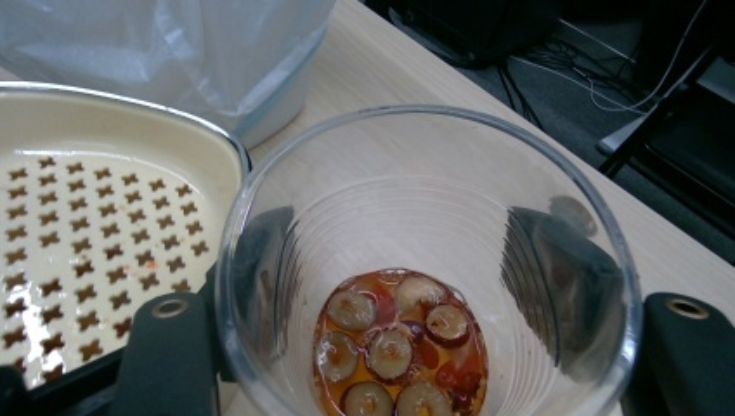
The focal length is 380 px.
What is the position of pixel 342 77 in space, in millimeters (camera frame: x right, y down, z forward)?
(-28, -150, 433)

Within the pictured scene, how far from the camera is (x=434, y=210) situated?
0.14 metres

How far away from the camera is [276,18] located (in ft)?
0.77

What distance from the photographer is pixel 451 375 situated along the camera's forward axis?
9.5cm

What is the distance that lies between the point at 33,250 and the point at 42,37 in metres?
0.13

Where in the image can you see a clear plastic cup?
(429, 260)

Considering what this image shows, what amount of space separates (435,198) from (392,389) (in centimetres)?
6.9

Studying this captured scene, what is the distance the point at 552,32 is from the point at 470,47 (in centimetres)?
65.1

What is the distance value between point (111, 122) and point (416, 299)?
0.528 feet

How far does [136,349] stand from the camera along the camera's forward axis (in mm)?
57

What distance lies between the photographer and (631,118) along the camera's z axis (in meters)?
1.69

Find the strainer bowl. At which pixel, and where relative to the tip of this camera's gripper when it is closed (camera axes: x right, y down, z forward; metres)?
(94, 215), offset (-0.125, -0.003, 0.047)

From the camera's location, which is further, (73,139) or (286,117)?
(286,117)

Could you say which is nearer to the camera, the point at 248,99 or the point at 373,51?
the point at 248,99

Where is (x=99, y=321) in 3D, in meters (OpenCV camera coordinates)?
(-0.096, 0.041, 0.135)

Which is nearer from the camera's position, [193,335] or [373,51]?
[193,335]

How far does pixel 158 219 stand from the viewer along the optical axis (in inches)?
6.49

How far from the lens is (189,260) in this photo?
0.16 metres

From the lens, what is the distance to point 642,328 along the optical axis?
6.6 cm
